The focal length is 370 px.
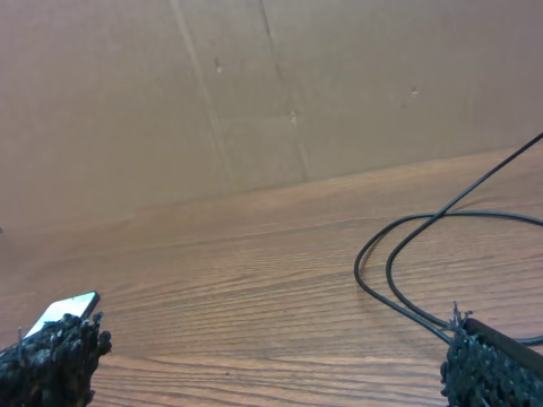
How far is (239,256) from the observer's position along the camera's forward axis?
1.612 feet

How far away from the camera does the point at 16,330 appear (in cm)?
49.5

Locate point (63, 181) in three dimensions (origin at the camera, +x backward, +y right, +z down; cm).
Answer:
(-77.9, -44.0, -4.7)

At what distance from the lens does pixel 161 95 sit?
634 mm

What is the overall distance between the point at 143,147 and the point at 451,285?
572mm

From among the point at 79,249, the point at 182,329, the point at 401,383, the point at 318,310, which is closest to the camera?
the point at 401,383

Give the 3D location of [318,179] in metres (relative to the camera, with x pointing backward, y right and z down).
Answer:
(-0.636, 0.082, -0.042)

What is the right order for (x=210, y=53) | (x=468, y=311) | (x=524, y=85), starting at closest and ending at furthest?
(x=468, y=311)
(x=524, y=85)
(x=210, y=53)

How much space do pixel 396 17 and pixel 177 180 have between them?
0.462m

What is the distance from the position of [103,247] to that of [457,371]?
0.666 metres

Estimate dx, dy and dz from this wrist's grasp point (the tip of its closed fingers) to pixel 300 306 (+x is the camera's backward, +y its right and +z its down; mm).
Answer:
(-275, 28, 70)

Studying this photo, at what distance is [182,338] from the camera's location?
382mm

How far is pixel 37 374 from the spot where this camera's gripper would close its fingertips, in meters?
0.052

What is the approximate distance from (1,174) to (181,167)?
446 millimetres

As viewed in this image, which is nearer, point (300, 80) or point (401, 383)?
point (401, 383)

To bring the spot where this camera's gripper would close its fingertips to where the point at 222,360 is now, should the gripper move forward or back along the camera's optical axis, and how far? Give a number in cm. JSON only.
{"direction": "forward", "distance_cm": 24.6}

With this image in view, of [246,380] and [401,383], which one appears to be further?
[246,380]

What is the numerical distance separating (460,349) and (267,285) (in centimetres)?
33.6

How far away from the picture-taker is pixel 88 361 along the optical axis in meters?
0.092

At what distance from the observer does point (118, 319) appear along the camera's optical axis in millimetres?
448

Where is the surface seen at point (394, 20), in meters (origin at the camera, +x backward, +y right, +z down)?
(-0.499, 0.169, -0.252)

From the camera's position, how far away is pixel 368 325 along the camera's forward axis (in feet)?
1.061

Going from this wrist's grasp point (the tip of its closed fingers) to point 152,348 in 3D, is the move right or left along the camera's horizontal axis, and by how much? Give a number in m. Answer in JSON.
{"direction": "left", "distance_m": 0.125}

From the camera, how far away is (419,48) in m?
0.507

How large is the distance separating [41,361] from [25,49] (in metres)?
0.767

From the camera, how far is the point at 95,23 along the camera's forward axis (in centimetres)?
60.2

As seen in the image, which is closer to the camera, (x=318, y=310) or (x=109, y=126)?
(x=318, y=310)
